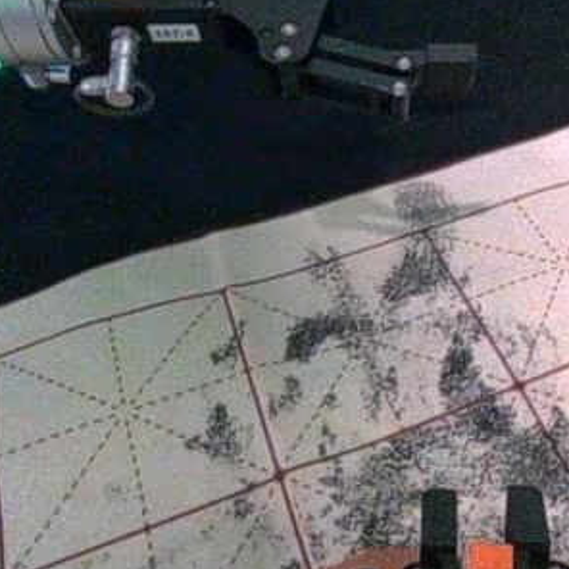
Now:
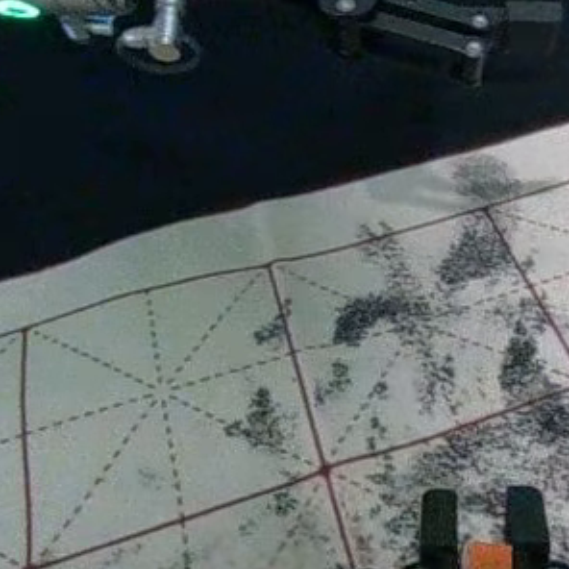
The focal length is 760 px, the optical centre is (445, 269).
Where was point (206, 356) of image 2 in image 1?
[166, 377]
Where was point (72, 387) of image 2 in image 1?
[39, 412]
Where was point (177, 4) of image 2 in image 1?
[130, 55]
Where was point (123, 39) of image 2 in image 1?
[81, 88]
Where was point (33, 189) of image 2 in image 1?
out of view
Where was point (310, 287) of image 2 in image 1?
[262, 309]
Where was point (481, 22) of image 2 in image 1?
[405, 63]
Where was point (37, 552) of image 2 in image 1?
[10, 566]
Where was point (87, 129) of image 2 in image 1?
[46, 170]
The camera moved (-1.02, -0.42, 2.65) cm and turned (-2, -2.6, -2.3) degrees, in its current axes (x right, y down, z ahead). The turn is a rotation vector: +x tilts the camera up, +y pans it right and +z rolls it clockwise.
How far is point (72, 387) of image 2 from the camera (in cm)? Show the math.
Match in image 1: (39, 412)
Lens distortion: small
Corrected for the turn = (39, 412) rotated by (2, 2.6, 2.3) degrees = (80, 367)
Parallax in y = 367 - 387 = -20 px
Pixels from centre = 367 - 269 = 98 px
Depth = (focal length * move down - pixels from centre * move ahead) / parallax = (760 * (-0.42) - 98 * 2.65) / (-20) = (-319.2 - 259.7) / (-20) = -578.9 / (-20) = 28.9 cm
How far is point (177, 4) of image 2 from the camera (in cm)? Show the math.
Match in image 1: (130, 55)
Lens distortion: small
Corrected for the turn = (130, 55) rotated by (2, 2.6, 2.3) degrees = (176, 18)
Parallax in y = 18 - 4 = 14 px
Pixels from centre = 18 - 269 = -251 px
Depth = (focal length * move down - pixels from centre * move ahead) / parallax = (760 * (-0.42) - (-251) * 2.65) / 14 = (-319.2 - (-665.15)) / 14 = 345.95 / 14 = 24.7 cm
